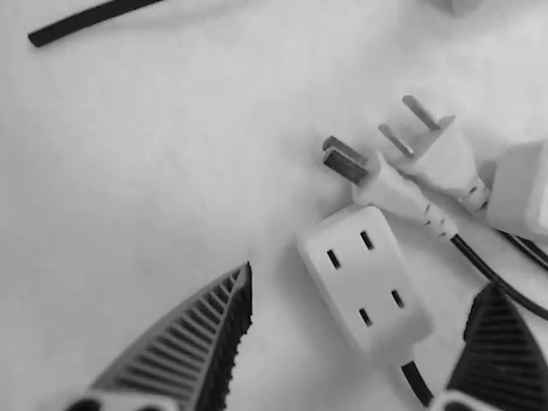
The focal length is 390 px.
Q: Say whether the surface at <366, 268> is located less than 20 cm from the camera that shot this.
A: Yes
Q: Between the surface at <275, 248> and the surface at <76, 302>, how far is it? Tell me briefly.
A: 7.7 cm
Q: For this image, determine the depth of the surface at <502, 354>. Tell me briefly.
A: Roughly 9.4 cm.
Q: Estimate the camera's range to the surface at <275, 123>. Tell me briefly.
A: 14.1 cm or so.
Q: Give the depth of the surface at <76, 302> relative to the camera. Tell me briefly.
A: 14.6 cm or so.
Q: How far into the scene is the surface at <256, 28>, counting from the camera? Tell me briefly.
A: 13.8 cm.
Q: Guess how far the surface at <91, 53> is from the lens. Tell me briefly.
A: Somewhere near 13.7 cm.
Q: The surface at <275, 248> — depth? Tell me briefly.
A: Depth: 14.6 cm.
